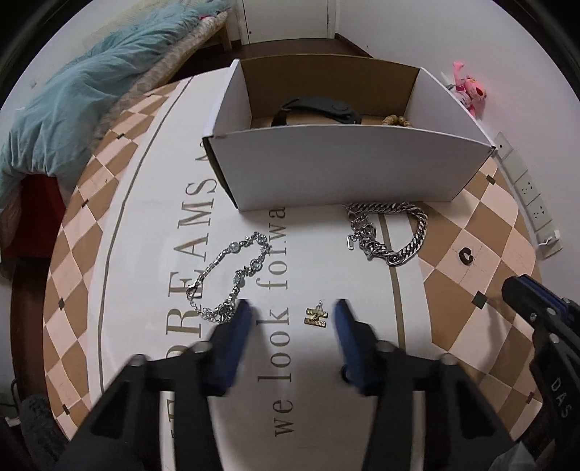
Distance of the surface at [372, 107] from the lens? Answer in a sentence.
The surface at [372, 107] sits about 190 millimetres away.
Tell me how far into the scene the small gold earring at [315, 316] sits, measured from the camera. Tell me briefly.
127 millimetres or so.
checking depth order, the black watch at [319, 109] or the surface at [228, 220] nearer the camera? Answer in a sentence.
It's the black watch at [319, 109].
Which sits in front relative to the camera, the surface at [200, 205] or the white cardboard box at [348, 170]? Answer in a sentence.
That's the white cardboard box at [348, 170].
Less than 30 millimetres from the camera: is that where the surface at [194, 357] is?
no
